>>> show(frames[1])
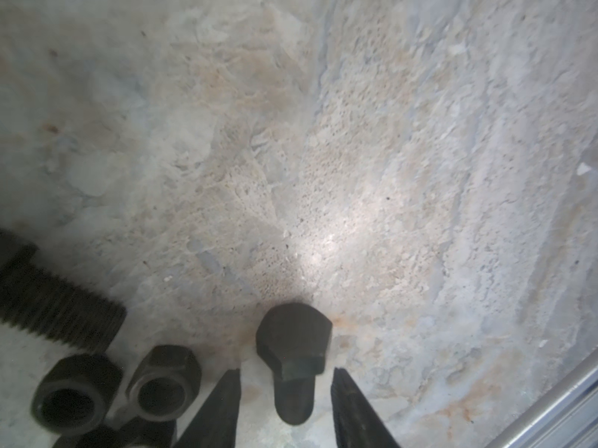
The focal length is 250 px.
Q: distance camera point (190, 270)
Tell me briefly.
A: About 3.2 in.
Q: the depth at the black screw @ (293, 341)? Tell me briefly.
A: Depth: 3.0 in.
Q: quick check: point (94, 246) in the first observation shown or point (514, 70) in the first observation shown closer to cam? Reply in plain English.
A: Point (94, 246) in the first observation shown, by the look of it.
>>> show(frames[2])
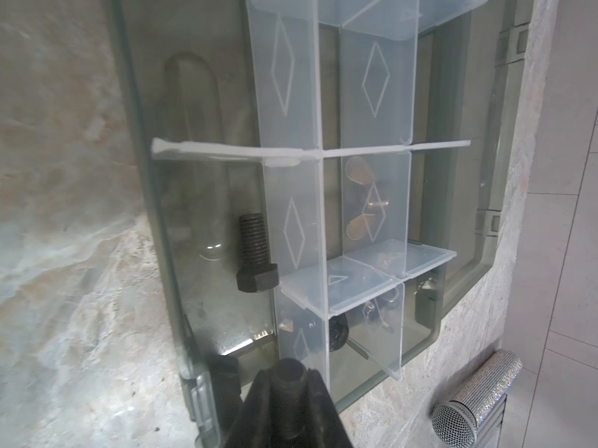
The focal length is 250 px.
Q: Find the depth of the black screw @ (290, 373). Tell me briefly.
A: 3.4 in, roughly.
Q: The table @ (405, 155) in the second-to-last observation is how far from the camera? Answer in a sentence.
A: That's 3.6 in.
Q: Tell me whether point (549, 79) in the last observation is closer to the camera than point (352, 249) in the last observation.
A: No
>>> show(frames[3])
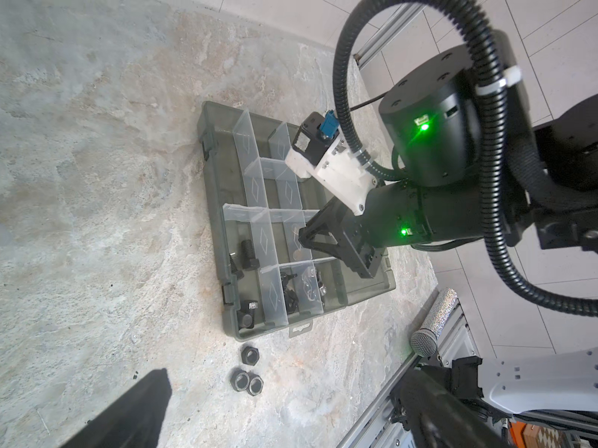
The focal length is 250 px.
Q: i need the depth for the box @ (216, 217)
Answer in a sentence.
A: The depth is 12.6 in.
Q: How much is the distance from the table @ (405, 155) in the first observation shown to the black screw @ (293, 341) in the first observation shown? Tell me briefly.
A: About 2.8 in, straight-line.
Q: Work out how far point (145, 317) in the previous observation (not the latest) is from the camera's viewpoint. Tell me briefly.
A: Around 5.0 in.
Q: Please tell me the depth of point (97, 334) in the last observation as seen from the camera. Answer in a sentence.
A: Its depth is about 9.4 in.
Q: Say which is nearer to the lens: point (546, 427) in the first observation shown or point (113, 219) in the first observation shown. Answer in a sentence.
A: That would be point (113, 219) in the first observation shown.
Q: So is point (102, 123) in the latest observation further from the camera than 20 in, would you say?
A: No
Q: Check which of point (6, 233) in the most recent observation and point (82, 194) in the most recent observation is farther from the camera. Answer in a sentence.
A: The more distant is point (82, 194) in the most recent observation.
